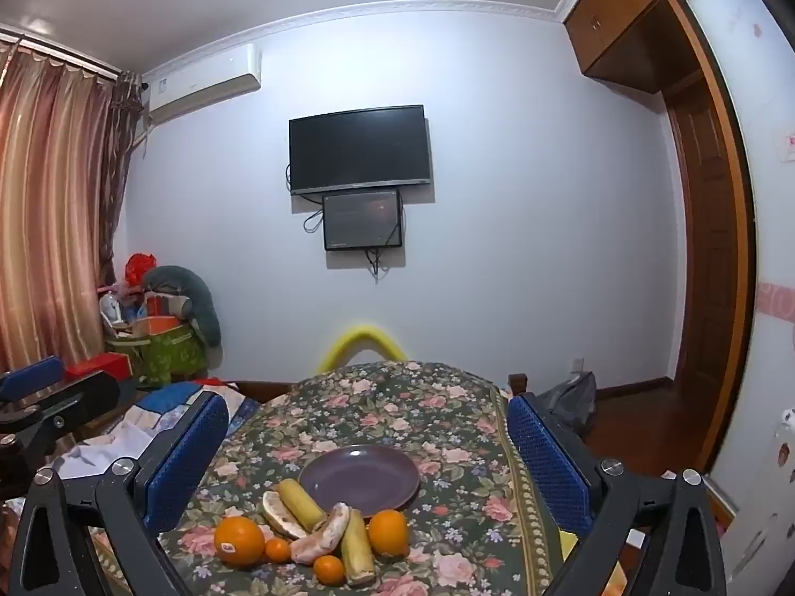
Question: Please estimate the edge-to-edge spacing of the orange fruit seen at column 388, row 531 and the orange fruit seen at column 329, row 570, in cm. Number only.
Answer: 4.8

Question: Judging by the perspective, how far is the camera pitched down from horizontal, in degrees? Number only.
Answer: 6

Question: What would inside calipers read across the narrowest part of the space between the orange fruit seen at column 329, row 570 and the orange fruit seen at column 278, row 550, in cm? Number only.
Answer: 4.4

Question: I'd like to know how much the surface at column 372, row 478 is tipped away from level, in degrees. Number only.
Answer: 6

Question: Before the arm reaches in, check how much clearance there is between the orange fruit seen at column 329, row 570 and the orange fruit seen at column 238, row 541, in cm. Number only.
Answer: 6.5

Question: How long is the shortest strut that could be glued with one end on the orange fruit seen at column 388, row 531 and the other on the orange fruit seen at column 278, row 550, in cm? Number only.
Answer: 9.8

